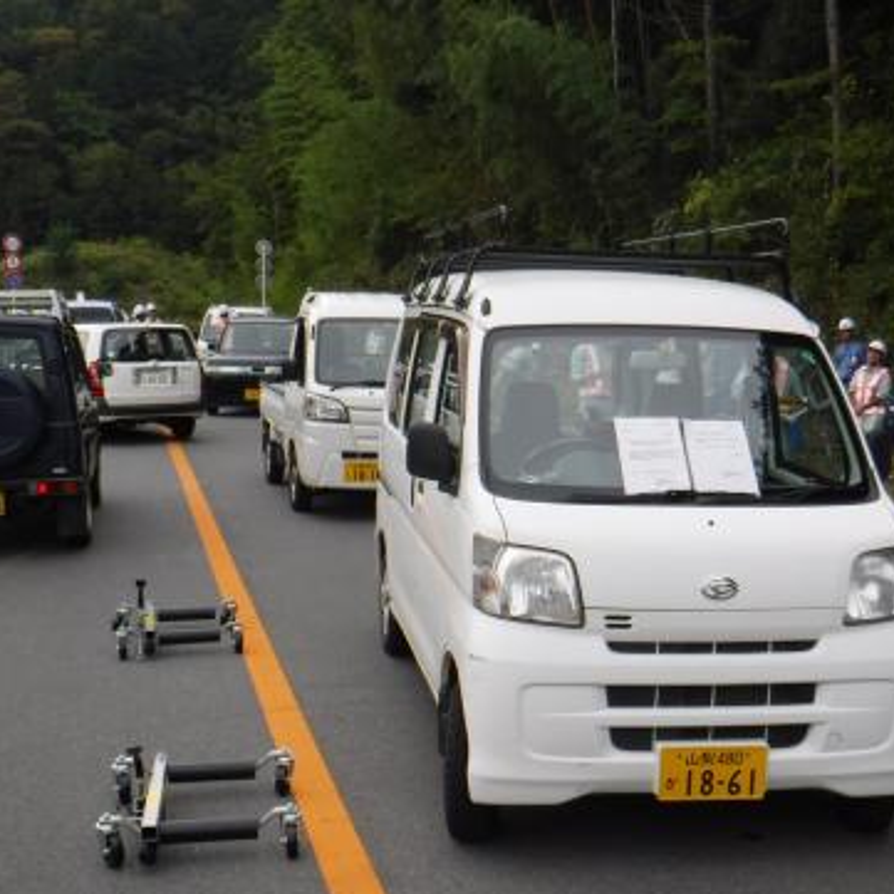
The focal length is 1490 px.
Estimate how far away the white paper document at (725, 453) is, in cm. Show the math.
Edges: (686, 457), (753, 457)
Real size ≈ 23.9 cm
Apparent size = 753 − 686 = 67 px
Depth = focal length × real size / apparent size = 1490 × 23.9 / 67 = 531.5 cm
